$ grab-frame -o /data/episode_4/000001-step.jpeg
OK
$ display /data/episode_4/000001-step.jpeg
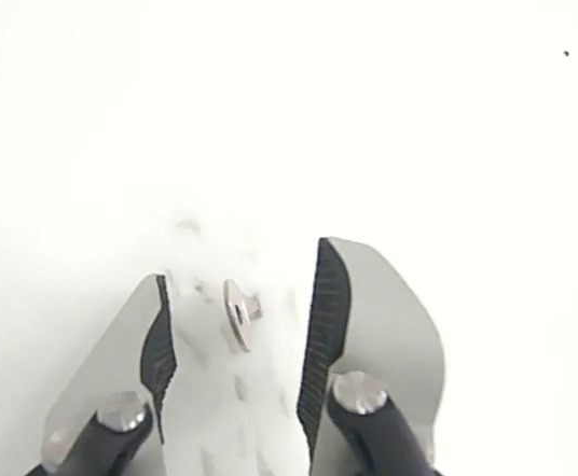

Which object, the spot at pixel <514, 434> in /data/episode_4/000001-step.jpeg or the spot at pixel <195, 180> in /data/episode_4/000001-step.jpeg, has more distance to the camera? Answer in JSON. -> {"answer": "spot at pixel <514, 434> in /data/episode_4/000001-step.jpeg"}
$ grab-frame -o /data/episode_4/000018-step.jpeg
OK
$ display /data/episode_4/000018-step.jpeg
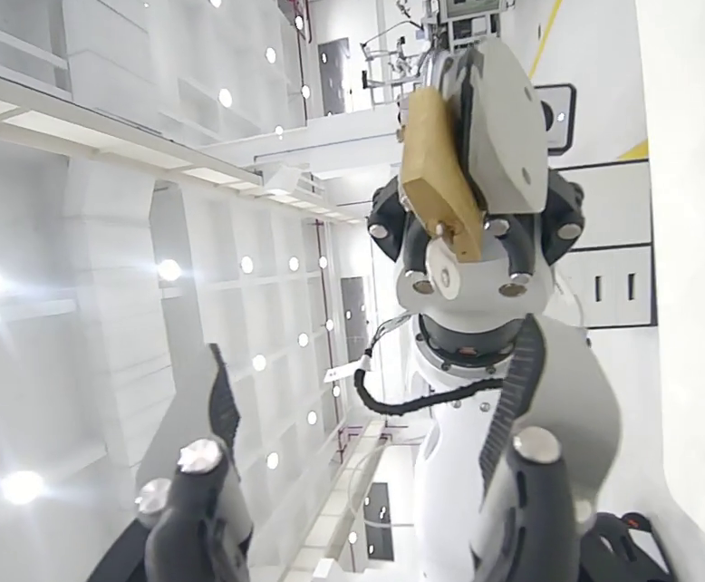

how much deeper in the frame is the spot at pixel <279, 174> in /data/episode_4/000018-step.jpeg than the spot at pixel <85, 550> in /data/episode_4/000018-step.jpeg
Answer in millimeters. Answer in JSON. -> {"answer_mm": 2200}
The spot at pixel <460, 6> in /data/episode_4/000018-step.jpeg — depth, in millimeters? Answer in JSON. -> {"answer_mm": 5051}
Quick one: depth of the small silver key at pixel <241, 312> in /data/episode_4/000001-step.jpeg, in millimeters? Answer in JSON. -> {"answer_mm": 148}
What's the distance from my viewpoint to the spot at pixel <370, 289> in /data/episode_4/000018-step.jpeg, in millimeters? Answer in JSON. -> {"answer_mm": 7796}
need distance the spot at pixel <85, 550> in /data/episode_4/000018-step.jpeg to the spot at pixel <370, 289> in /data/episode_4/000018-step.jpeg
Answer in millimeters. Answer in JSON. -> {"answer_mm": 5626}
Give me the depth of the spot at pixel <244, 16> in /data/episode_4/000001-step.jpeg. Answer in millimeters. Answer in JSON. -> {"answer_mm": 175}
